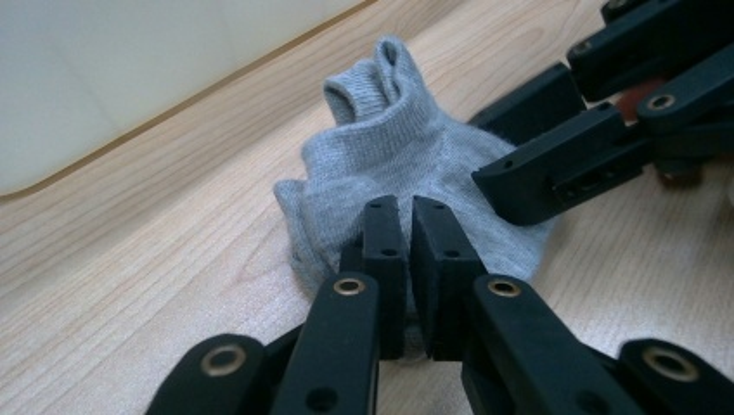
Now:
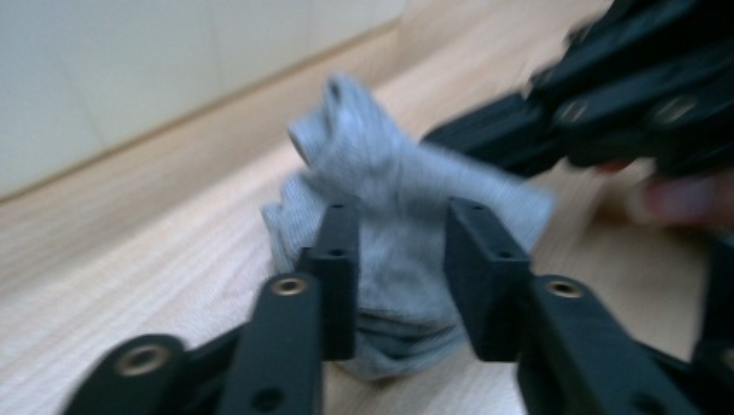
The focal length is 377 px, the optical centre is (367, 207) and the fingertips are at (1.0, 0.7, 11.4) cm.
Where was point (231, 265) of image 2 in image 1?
[244, 248]
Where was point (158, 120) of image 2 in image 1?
[169, 99]
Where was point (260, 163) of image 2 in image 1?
[277, 136]
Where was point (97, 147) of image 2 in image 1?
[110, 133]
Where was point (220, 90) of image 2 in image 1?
[231, 63]
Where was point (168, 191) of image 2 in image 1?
[182, 172]
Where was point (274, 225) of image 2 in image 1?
[291, 207]
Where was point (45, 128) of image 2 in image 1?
[52, 116]
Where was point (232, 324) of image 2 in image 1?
[248, 312]
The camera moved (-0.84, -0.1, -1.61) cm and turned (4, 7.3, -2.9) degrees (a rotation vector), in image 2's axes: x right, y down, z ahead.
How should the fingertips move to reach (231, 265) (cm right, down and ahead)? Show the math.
Same point in image 1: (244, 248)
Lens distortion: small
Corrected for the turn = (244, 248) rotated by (-4, -7.3, 2.9) degrees = (184, 270)
Shift in x = 184 - 231 = -47 px
Pixels from centre = 184 - 367 = -183 px
Depth = (focal length · move right - pixels from centre · move ahead) / shift = (377 · (-0.84) - (-183) · (-1.61)) / (-47) = (-316.68 - 294.63) / (-47) = -611.31 / (-47) = 13.0 cm
Right of the camera = (x - centre x) · depth / focal length = (231 - 367) · 13.0 / 377 = -4.7 cm
Down from the camera = (y - centre y) · depth / focal length = (265 - 207) · 13.0 / 377 = 2.0 cm
From the fingertips = (right, down, depth) - fingertips = (-4.7, 2.0, 13.0) - (1.0, 0.7, 11.4) = (-5.7, 1.3, 1.6) cm
Between the fingers? no
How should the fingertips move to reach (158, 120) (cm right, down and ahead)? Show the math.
Same point in image 1: (169, 99)
Lens distortion: small
Corrected for the turn = (169, 99) rotated by (-4, -7.3, 2.9) degrees = (113, 108)
Shift in x = 113 - 158 = -45 px
Pixels from centre = 113 - 367 = -254 px
Depth = (focal length · move right - pixels from centre · move ahead) / shift = (377 · (-0.84) - (-254) · (-1.61)) / (-45) = (-316.68 - 408.94) / (-45) = -725.62 / (-45) = 16.1 cm
Right of the camera = (x - centre x) · depth / focal length = (158 - 367) · 16.1 / 377 = -8.9 cm
Down from the camera = (y - centre y) · depth / focal length = (120 - 207) · 16.1 / 377 = -3.7 cm
From the fingertips = (right, down, depth) - fingertips = (-8.9, -3.7, 16.1) - (1.0, 0.7, 11.4) = (-9.9, -4.4, 4.7) cm
Between the fingers? no
